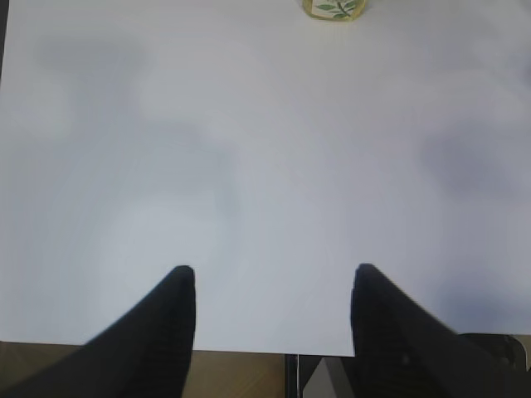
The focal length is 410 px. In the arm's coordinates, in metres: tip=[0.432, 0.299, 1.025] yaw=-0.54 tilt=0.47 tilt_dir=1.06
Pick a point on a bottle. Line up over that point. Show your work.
Bottle: at (334, 12)
Where the gripper would land: (273, 250)
Error right in the picture ≈ 0.056 m
Error up in the picture ≈ 0.220 m
Picture right, in the arm's axes = (cos(yaw), sin(yaw)) = (cos(-0.54), sin(-0.54)) = (0.858, -0.514)
Picture up, in the arm's axes = (-sin(yaw), cos(yaw)) = (0.514, 0.858)
Move = error right × picture right + error up × picture up = 0.056 × (0.858, -0.514) + 0.220 × (0.514, 0.858) = (0.161, 0.160) m
Goal = tip + move = (0.432, 0.299) + (0.161, 0.160) = (0.593, 0.459) m
Length of the move = √(0.161² + 0.160²) = 0.227 m
Lined up already (within 0.02 m)? 0.227 ≥ 0.02, so no
